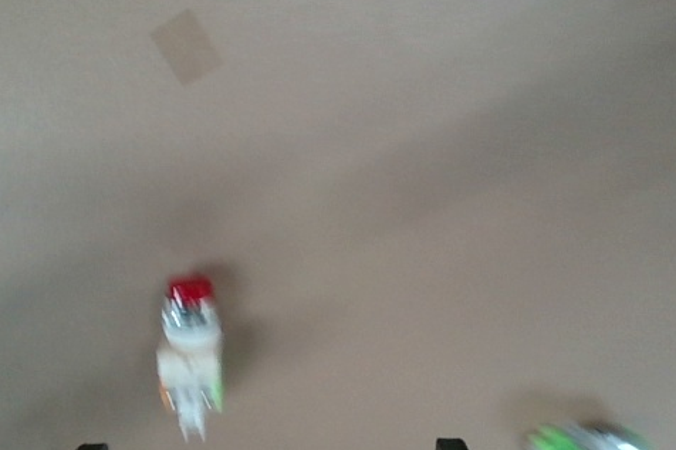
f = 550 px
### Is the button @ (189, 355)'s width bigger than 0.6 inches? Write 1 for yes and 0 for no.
1

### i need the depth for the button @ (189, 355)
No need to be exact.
0.29 meters

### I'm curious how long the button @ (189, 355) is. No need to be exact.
0.09 meters

